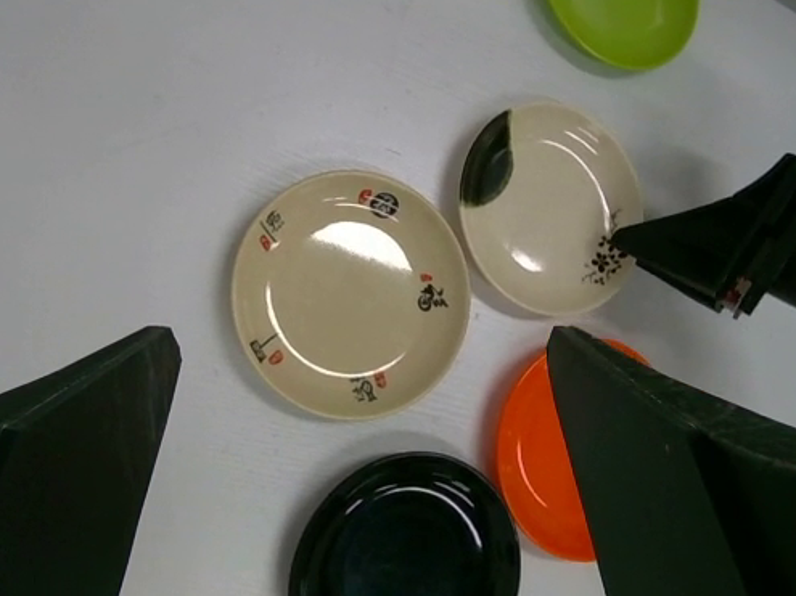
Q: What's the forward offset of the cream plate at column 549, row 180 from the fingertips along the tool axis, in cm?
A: The forward distance from the fingertips along the tool axis to the cream plate at column 549, row 180 is 25.3 cm.
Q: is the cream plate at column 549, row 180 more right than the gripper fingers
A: Yes
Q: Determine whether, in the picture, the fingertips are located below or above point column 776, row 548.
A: In the picture, the fingertips are above point column 776, row 548.
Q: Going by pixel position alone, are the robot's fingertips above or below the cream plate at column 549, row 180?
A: In the picture, the robot's fingertips are below the cream plate at column 549, row 180.
